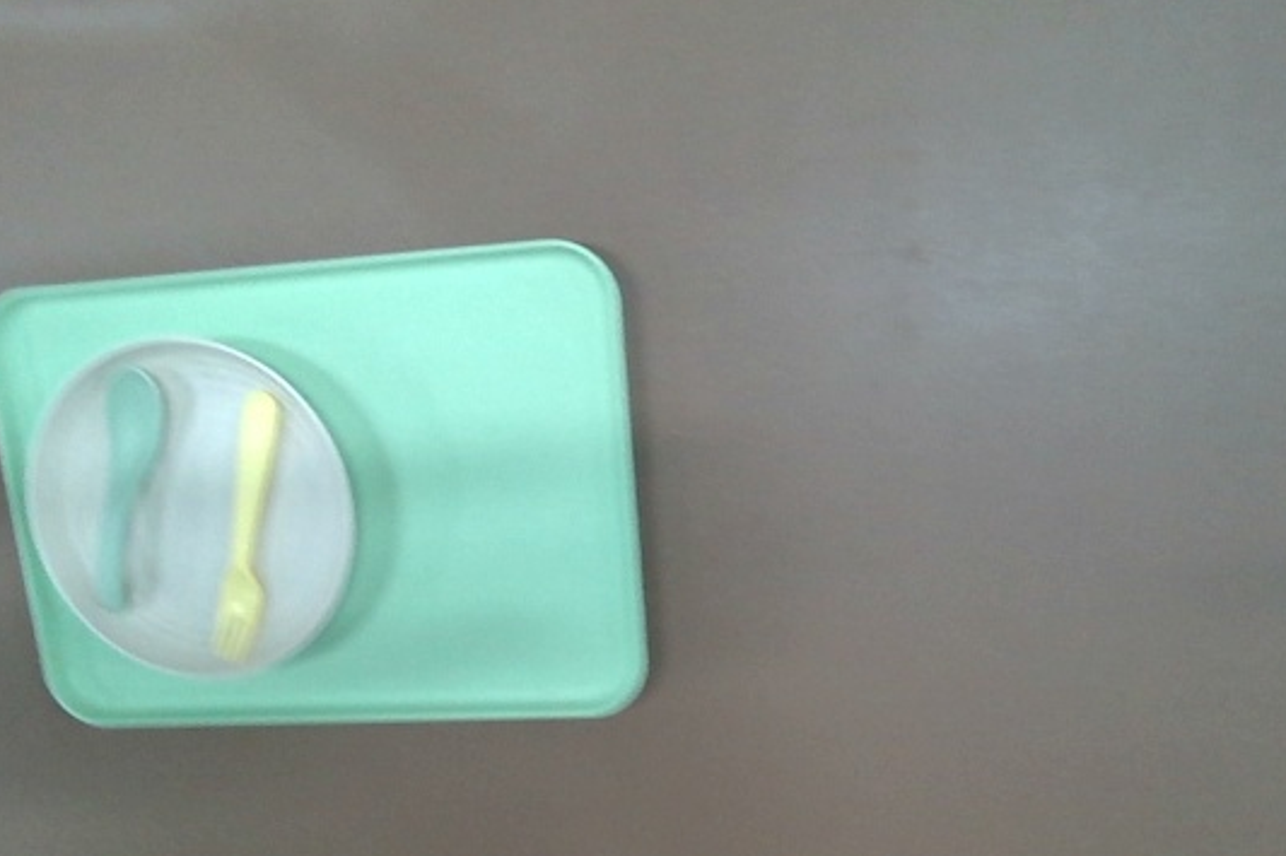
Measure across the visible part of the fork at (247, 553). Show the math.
True size ≈ 16.1 cm
Edges: (234, 662), (267, 394)
Size in the image = √((267 − 234)² + (662 − 394)²) = 270 px
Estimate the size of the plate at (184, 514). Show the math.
True size ≈ 19.7 cm
Edges: (190, 341), (190, 673)
Size in the image = 673 − 341 = 332 px
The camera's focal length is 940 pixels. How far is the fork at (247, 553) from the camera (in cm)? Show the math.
Distance from the camera = focal length × true size ÷ size in the image = 940 × 16.1 ÷ 270 = 56.1 cm
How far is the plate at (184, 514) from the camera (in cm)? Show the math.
Distance from the camera = focal length × true size ÷ size in the image = 940 × 19.7 ÷ 332 = 55.8 cm
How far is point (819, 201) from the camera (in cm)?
48.0
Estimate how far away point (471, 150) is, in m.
0.497
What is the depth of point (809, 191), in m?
0.480
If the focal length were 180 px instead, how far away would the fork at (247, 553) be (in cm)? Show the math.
Distance from the camera = focal length × true size ÷ size in the image = 180 × 16.1 ÷ 270 = 10.7 cm
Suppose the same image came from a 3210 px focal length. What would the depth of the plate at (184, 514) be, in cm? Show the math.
Distance from the camera = focal length × true size ÷ size in the image = 3210 × 19.7 ÷ 332 = 190.5 cm
